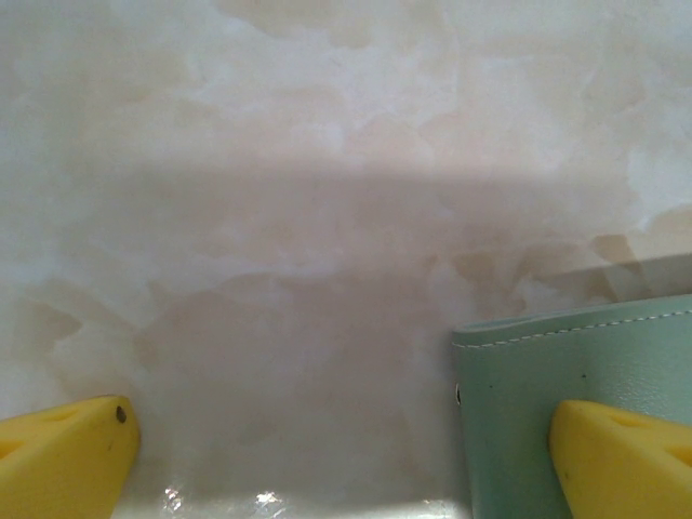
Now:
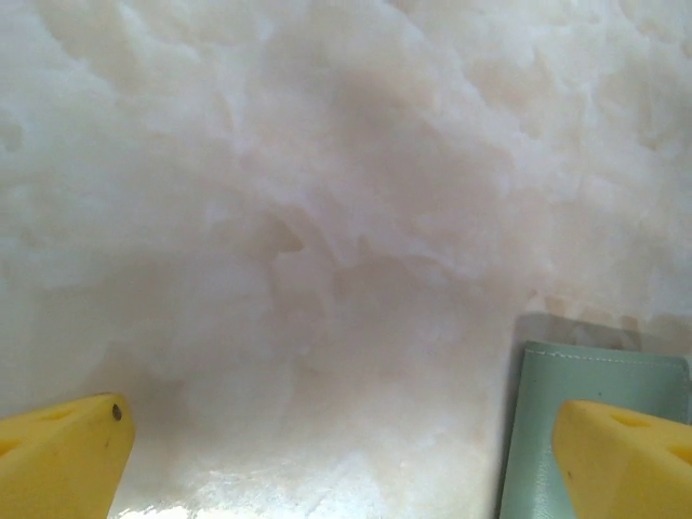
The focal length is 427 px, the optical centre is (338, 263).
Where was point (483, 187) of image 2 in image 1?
[303, 149]
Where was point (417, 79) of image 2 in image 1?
[154, 50]
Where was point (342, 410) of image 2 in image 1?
[205, 492]
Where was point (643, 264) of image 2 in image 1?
[611, 150]
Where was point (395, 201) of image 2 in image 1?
[180, 222]
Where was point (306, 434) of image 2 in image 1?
out of view
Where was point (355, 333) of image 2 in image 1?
[187, 400]
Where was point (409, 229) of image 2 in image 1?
[213, 249]
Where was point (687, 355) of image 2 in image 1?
out of view
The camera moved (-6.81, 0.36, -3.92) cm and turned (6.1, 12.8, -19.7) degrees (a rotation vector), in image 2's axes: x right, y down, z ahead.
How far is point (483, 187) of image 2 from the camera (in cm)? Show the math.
Match in image 1: (303, 149)
Lens distortion: small
Corrected for the turn = (303, 149) rotated by (-6.1, -12.8, 19.7) degrees = (241, 171)
Shift in x = 241 - 483 = -242 px
Pixels from centre = 241 - 338 = -97 px
Depth = (focal length * move right - pixels from centre * move ahead) / shift = (427 * (-6.81) - (-97) * (-3.92)) / (-242) = (-2907.87 - 380.24) / (-242) = -3288.11 / (-242) = 13.6 cm
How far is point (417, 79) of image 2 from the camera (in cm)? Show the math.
Match in image 1: (154, 50)
Lens distortion: small
Corrected for the turn = (154, 50) rotated by (-6.1, -12.8, 19.7) degrees = (128, 17)
Shift in x = 128 - 417 = -289 px
Pixels from centre = 128 - 338 = -210 px
Depth = (focal length * move right - pixels from centre * move ahead) / shift = (427 * (-6.81) - (-210) * (-3.92)) / (-289) = (-2907.87 - 823.2) / (-289) = -3731.07 / (-289) = 12.9 cm
